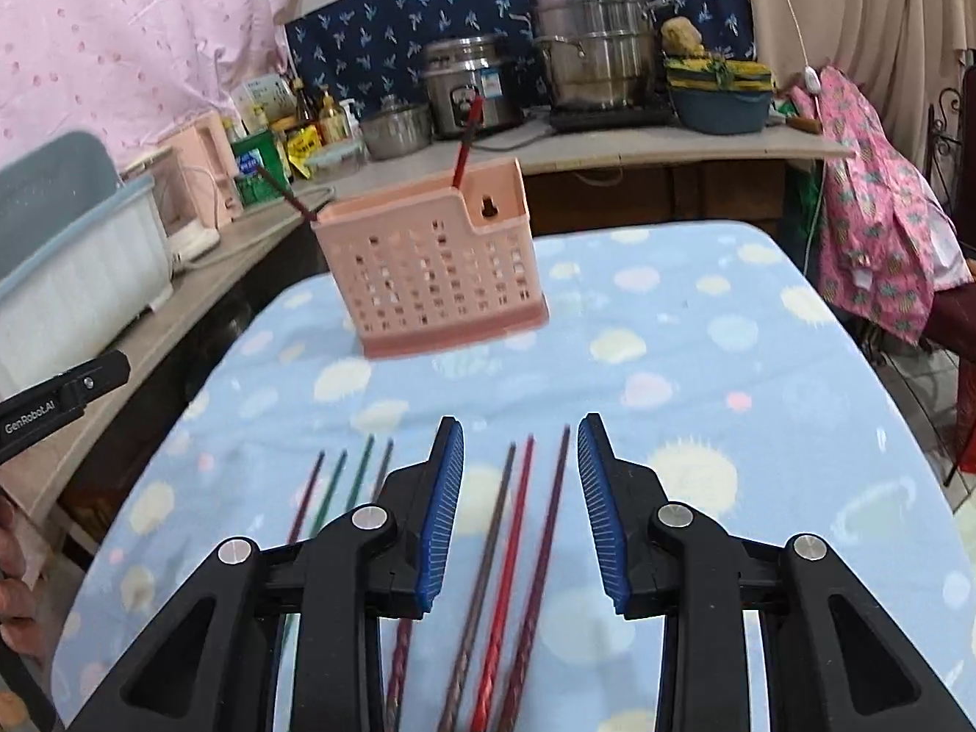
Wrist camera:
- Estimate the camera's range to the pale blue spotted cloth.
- around 14.3 inches
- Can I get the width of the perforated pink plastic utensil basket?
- around 7.1 inches
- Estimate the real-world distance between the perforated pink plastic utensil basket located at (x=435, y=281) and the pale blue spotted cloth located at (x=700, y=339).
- around 9.2 inches
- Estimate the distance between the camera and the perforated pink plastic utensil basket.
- around 15.4 inches
